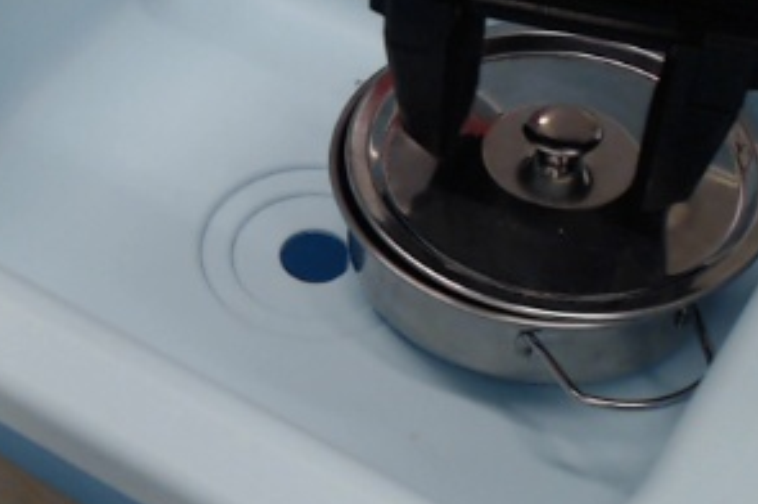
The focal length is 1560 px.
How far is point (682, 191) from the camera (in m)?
0.336
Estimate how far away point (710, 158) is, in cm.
32.7
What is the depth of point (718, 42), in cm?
30.7
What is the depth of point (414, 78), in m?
0.340
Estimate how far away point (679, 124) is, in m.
0.323
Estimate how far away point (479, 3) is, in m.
0.332
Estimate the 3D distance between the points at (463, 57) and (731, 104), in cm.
6.1
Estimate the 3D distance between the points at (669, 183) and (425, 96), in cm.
5.5
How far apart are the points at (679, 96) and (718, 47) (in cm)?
1.5
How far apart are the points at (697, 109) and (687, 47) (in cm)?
1.6
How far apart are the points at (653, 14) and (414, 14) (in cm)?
4.8
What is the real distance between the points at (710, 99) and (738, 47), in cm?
1.4
